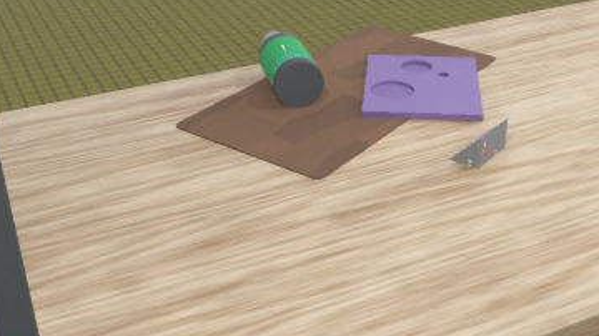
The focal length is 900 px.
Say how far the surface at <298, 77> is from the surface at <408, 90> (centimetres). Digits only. 14
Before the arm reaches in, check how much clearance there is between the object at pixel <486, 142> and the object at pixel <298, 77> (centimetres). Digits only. 18
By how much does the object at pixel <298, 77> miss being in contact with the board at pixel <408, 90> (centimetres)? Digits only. 5
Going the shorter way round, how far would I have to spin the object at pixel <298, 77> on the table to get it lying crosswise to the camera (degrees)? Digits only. 76
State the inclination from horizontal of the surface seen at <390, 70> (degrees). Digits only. 0
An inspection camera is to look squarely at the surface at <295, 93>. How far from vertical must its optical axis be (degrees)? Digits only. 90
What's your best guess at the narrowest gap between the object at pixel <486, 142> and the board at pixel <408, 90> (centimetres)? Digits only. 4
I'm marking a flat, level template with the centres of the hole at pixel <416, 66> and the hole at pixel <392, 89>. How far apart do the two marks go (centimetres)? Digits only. 8
